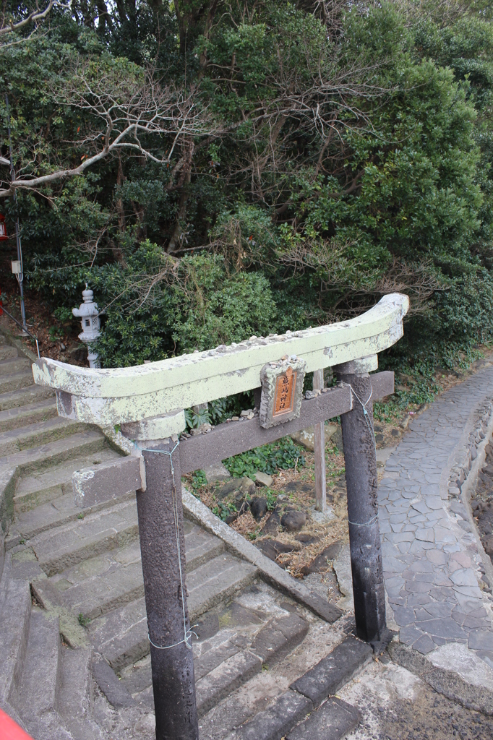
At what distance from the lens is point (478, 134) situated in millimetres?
11203

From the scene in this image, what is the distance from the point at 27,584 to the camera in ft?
15.9

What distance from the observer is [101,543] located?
5750mm

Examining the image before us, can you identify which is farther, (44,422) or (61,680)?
(44,422)

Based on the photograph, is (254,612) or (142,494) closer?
(142,494)

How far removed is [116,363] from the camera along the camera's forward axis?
27.8 feet

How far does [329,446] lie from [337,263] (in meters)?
3.57

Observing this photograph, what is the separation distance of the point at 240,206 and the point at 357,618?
24.4ft

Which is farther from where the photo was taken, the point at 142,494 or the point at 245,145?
the point at 245,145

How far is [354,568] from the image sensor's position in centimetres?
503

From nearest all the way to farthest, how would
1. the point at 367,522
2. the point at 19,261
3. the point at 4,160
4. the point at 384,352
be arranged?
the point at 367,522 < the point at 4,160 < the point at 19,261 < the point at 384,352

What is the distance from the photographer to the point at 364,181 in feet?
29.6

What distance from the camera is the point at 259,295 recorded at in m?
8.82

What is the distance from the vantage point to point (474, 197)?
8.88 m

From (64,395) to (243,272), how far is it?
6.20m

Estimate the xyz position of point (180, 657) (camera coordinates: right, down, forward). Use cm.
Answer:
(-50, 216, 366)

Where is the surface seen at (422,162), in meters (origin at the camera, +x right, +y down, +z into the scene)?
(3.05, -3.59, 8.45)

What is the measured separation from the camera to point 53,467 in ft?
22.0

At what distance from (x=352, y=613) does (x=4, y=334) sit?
7.54 meters

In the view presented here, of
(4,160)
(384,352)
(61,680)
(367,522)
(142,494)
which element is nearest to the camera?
(142,494)

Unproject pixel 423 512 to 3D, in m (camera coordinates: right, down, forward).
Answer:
(2.73, 2.21, 7.54)

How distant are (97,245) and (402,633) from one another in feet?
25.1

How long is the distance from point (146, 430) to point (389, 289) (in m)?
7.25
